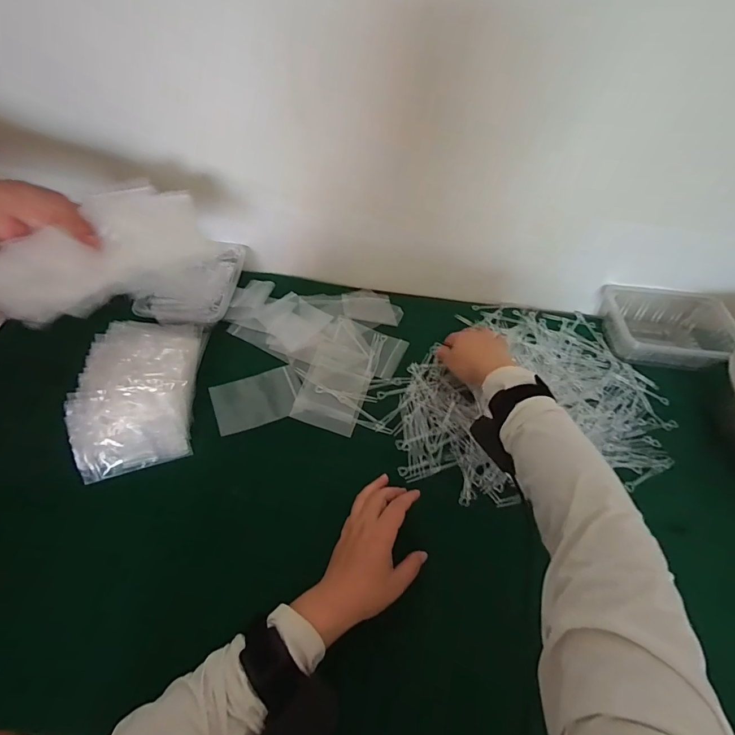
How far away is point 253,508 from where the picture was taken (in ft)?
1.57

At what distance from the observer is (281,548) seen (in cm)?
48.0

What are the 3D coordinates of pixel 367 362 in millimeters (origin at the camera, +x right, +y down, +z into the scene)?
(-4, -6, 587)

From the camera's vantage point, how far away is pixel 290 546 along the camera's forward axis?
1.589 ft

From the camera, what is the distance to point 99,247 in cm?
42.9

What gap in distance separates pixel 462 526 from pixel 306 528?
0.19 m

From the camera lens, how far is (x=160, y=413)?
18.10 inches

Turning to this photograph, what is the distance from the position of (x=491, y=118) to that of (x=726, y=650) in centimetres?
76.6

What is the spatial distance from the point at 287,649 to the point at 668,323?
72.8 centimetres

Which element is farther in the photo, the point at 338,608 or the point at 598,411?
the point at 598,411

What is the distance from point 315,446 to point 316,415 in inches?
1.55

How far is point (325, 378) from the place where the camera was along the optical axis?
563 millimetres

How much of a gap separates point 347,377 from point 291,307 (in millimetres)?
153

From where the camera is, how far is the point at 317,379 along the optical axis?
0.56 m

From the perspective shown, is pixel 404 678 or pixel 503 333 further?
pixel 503 333

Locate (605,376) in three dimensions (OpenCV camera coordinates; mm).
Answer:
(344, 14, 616)

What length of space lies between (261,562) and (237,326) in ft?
1.09

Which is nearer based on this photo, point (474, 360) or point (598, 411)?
point (474, 360)

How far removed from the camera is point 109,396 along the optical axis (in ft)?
1.45

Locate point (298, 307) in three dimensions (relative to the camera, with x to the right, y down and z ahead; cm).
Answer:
(-11.4, -9.5, 63.1)

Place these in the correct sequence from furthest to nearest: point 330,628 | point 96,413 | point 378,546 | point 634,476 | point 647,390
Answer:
point 647,390 → point 634,476 → point 96,413 → point 378,546 → point 330,628

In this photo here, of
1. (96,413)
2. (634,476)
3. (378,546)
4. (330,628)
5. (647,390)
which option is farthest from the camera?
(647,390)

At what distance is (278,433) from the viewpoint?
19.84 inches
